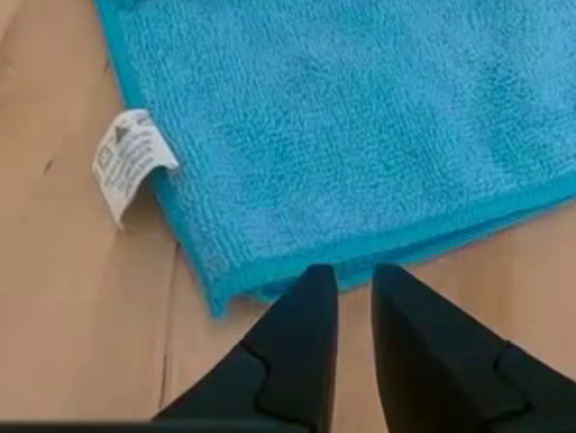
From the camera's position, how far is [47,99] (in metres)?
0.17

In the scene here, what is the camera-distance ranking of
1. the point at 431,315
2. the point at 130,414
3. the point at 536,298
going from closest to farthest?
the point at 431,315 < the point at 130,414 < the point at 536,298

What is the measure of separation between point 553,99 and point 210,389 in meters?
0.16

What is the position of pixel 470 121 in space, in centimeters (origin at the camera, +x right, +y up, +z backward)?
(5.4, 2.8, -18.5)

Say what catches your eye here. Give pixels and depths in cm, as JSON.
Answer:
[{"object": "blue towel", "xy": [464, 80], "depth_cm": 19.1}]

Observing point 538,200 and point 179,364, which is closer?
point 179,364

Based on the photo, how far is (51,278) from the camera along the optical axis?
0.515 ft

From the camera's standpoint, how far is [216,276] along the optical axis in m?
0.16

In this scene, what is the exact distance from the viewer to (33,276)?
6.16 inches

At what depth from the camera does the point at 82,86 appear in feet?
0.58

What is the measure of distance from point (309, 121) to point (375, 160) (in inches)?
0.86

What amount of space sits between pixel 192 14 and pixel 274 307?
12.8 cm

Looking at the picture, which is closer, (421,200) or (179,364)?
(179,364)

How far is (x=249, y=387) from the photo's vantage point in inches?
2.59

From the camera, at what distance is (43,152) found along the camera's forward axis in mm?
169

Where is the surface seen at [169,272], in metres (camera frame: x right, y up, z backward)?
(-0.030, -0.014, -0.161)

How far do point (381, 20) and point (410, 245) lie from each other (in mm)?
75

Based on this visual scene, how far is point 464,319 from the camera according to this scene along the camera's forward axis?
0.08m
